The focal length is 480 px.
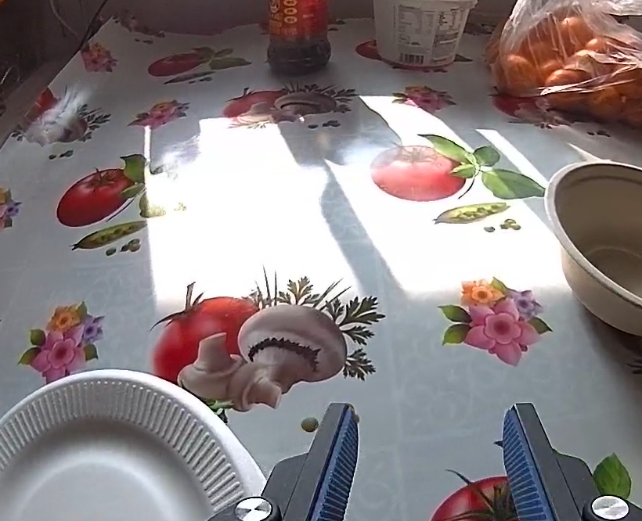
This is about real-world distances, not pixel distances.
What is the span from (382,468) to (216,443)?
2.80 inches

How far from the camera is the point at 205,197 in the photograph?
1.081 feet

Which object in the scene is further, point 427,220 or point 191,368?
point 427,220

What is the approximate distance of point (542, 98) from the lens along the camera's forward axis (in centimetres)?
41.8

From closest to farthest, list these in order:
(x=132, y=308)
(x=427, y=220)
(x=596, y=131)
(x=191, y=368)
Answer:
(x=191, y=368), (x=132, y=308), (x=427, y=220), (x=596, y=131)

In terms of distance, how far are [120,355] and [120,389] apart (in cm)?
4.5

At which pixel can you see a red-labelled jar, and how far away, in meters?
(298,5), 0.414 meters

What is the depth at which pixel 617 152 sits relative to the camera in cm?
35.5

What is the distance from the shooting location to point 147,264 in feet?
0.947

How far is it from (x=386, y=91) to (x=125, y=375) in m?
0.342

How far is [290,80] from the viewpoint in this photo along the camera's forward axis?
461 mm

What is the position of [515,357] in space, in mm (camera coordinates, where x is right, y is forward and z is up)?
(97, 223, -48)

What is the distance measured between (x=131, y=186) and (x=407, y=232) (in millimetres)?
211

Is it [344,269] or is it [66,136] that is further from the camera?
[66,136]

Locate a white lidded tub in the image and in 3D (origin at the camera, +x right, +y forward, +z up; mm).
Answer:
(423, 19), at (90, 425, 240)

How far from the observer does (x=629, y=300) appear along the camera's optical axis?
0.586ft

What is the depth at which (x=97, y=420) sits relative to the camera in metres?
0.198

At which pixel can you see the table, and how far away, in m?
[351, 208], 0.310 m

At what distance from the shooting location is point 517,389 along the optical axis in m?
0.210

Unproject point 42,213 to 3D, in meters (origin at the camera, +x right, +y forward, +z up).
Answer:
(-0.226, 0.338, 0.040)
